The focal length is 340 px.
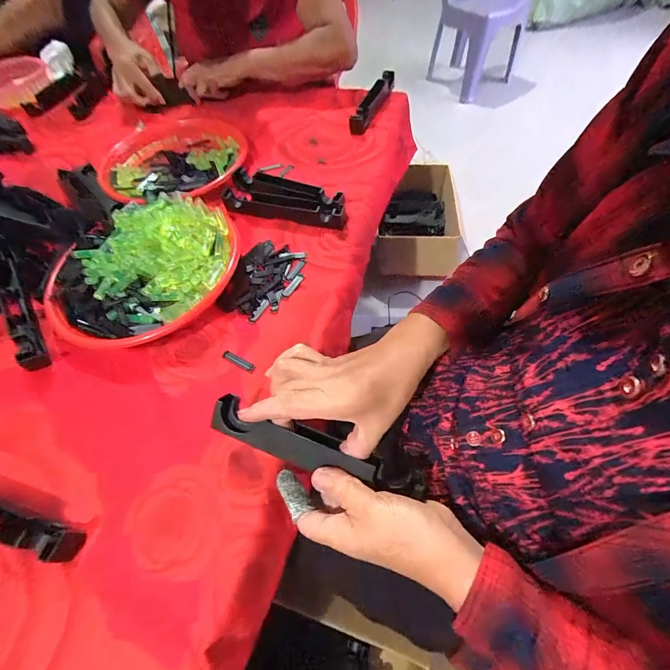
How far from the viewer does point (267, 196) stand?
1.686 ft

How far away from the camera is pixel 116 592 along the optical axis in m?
0.298

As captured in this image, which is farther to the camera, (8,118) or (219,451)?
(8,118)

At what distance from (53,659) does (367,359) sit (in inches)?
14.13

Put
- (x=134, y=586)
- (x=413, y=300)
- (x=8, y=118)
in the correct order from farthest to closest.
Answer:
1. (x=413, y=300)
2. (x=8, y=118)
3. (x=134, y=586)

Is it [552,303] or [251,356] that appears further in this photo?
[251,356]

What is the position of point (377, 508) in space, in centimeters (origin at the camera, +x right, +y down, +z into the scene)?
(3.1, 13.0, 25.4)

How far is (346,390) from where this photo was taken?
27.7 centimetres

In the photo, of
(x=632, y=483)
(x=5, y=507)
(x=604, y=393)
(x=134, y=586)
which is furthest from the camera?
(x=5, y=507)

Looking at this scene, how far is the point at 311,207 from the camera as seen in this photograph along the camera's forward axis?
50.7 centimetres

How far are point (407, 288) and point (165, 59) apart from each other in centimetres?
187.9

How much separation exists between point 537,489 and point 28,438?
507 mm

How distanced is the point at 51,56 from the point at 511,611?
4.013 feet

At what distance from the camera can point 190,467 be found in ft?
1.124

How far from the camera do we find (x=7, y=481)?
1.165 feet

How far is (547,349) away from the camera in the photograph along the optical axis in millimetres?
238

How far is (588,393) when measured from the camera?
8.27 inches

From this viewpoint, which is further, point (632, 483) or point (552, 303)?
point (552, 303)

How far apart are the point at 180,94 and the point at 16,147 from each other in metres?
0.332

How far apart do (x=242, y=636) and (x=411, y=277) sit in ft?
2.979

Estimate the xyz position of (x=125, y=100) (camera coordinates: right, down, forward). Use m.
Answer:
(-0.402, -0.448, 0.649)

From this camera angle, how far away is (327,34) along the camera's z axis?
758mm

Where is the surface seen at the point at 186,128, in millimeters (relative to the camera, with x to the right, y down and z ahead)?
(-281, -390, 641)
